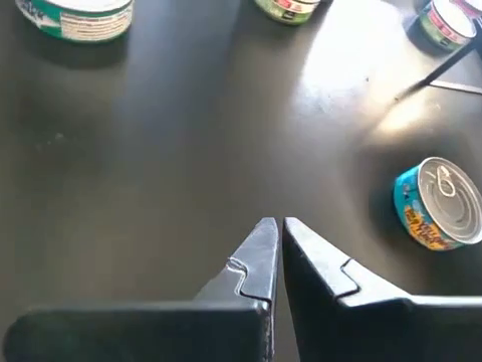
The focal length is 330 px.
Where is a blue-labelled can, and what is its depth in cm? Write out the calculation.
Pixel: (440, 206)
Endpoints: (419, 165), (460, 246)
Apparent size = √((460 - 419)² + (246 - 165)²) = 91 px
Actual size ≈ 8.0 cm
Distance = focal length · actual size / apparent size = 330 · 8.0 / 91 = 29.0 cm
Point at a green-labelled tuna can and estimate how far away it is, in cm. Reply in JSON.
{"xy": [447, 24], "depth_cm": 47.8}
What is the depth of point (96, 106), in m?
0.23
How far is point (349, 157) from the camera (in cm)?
31.6
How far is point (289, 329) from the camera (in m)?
0.22
